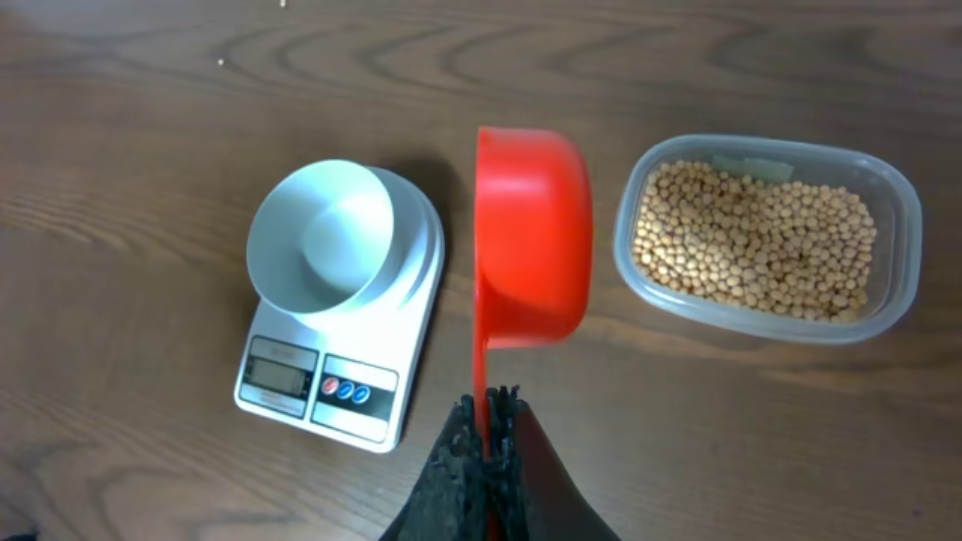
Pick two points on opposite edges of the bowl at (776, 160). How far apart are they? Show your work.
Real size ≈ 12.1 cm
Opposite edges: (756, 335), (780, 141)
Apparent size = sqrt((780 - 756)^2 + (335 - 141)^2) = 195 px
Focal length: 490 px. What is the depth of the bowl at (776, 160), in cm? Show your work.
Distance = focal length * real size / apparent size = 490 * 12.1 / 195 = 30.4 cm
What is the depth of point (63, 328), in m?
0.50
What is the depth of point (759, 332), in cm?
27.6
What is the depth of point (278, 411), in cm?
39.5
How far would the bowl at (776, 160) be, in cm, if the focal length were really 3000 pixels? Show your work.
Distance = focal length * real size / apparent size = 3000 * 12.1 / 195 = 186.2 cm
